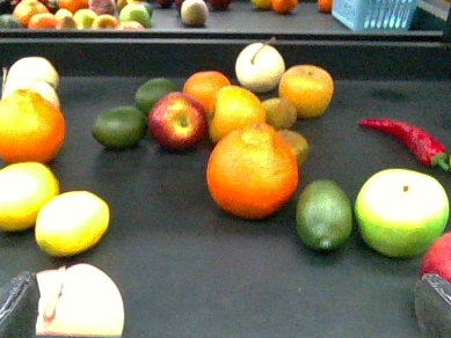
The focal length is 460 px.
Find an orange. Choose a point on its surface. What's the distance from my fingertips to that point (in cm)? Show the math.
Where the fingertips would meet: pixel (221, 291), depth: about 10.0 cm
Orange: pixel (251, 169), depth: about 49.8 cm
Forward = object depth - fingertip depth = 49.8 - 10.0 = 39.8 cm
Right of the fingertips: about 6.3 cm
Down from the fingertips: about -4.2 cm
Distance = sqrt(forward^2 + right^2 + down^2) = sqrt(39.8^2 + 6.3^2 + (-4.2)^2) = 40.5 cm
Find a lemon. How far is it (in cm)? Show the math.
Position in the image: (73, 221)
Opposite edges: (36, 223), (108, 223)
Size in pixels = 108 - 36 = 72 px
Physical size: about 7.2 cm
Distance = focal length * physical size / size in pixels = 460 * 7.2 / 72 = 46.0 cm
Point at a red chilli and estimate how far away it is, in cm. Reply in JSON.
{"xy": [426, 147], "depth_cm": 64.0}
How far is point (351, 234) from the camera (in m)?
0.489
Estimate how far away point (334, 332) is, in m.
0.383
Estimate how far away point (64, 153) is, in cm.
67.5
